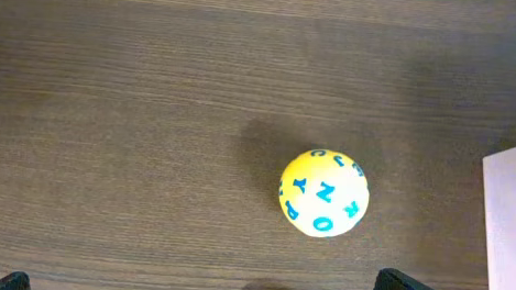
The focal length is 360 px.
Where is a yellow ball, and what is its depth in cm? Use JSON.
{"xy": [324, 192], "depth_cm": 24.5}
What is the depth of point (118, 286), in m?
0.291
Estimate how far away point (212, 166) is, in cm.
31.5
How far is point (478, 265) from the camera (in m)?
0.296
